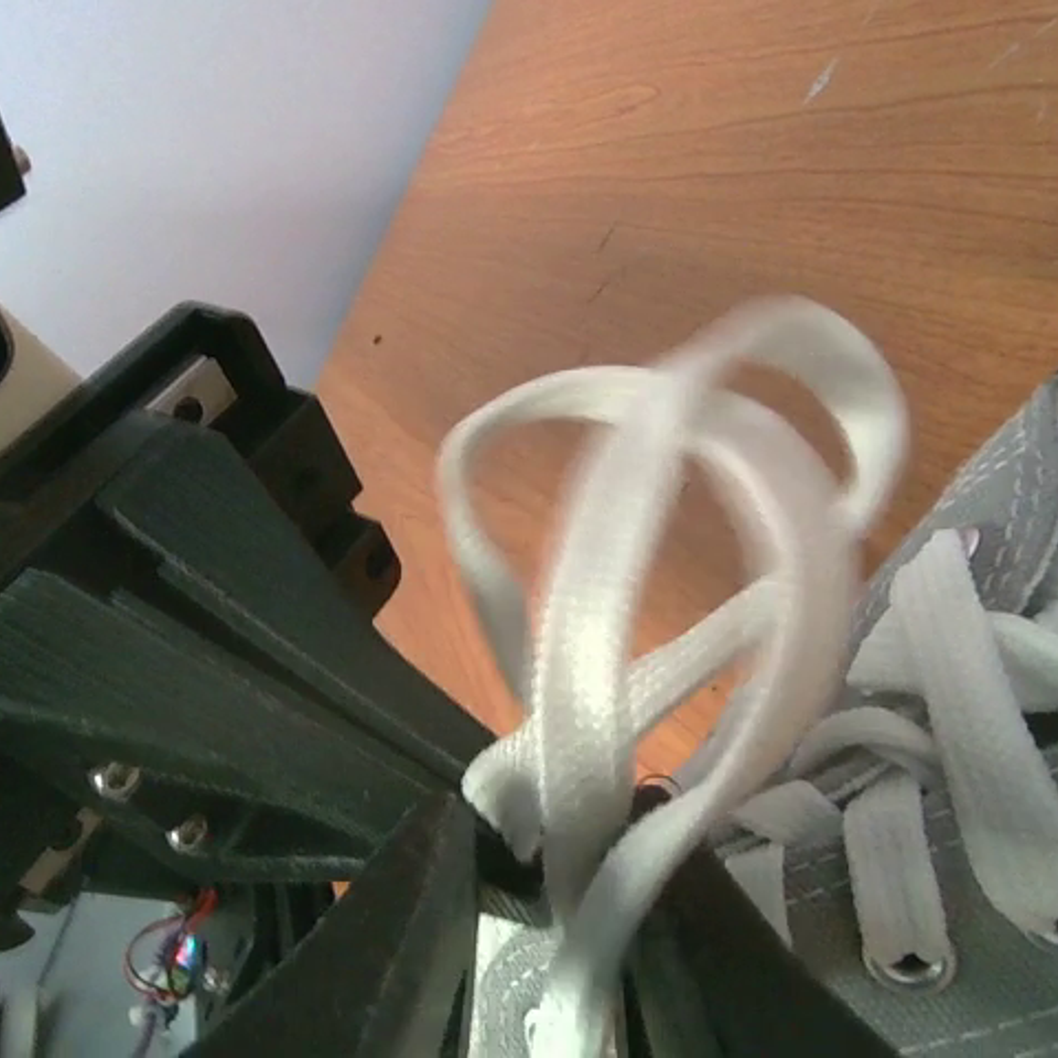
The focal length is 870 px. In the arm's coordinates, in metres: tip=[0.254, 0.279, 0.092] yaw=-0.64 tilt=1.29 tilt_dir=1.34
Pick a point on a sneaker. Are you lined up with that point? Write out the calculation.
Sneaker: at (984, 836)
Spot straight below the gripper: (541, 833)
Gap right in the picture ≈ 0.033 m
Gap up in the picture ≈ -0.002 m
Picture right, in the arm's axes = (cos(yaw), sin(yaw)) = (cos(-0.64), sin(-0.64)) = (0.802, -0.597)
Picture up, in the arm's axes = (-sin(yaw), cos(yaw)) = (0.597, 0.802)
Move = gap right × picture right + gap up × picture up = 0.033 × (0.802, -0.597) + (-0.002) × (0.597, 0.802) = (0.025, -0.021) m
New position = tip + move = (0.254, 0.279) + (0.025, -0.021) = (0.279, 0.258) m
Distance to move = √(0.025² + (-0.021)²) = 0.033 m
Lined up (within 0.02 m)? 0.033 ≥ 0.02, so no
